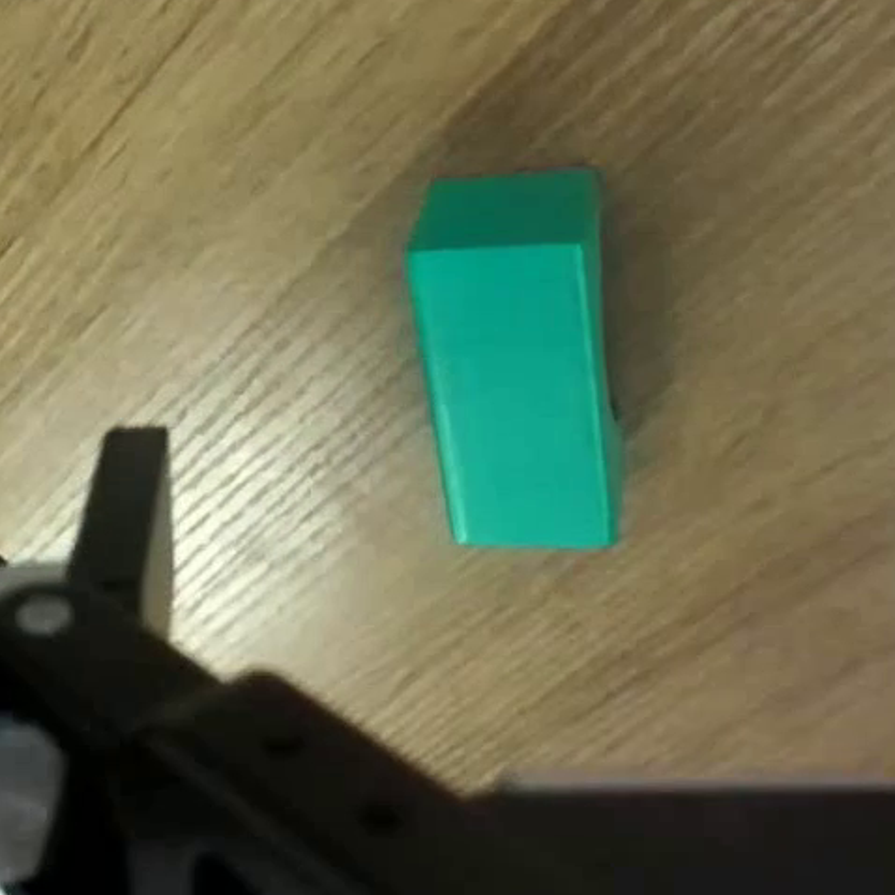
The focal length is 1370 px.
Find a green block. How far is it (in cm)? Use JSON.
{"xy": [502, 249], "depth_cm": 21.3}
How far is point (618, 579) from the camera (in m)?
0.279
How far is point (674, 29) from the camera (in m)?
0.224
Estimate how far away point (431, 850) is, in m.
0.079
